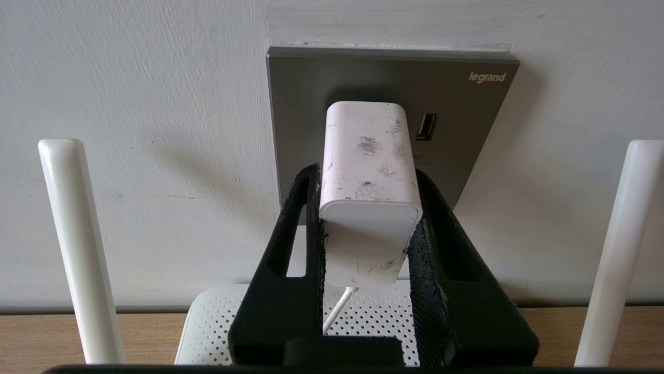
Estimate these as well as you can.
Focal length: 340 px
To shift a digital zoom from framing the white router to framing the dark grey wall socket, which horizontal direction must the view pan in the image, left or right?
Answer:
right
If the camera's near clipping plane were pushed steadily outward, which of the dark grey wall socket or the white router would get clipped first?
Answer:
the dark grey wall socket
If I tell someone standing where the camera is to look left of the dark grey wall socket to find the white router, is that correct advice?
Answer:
yes
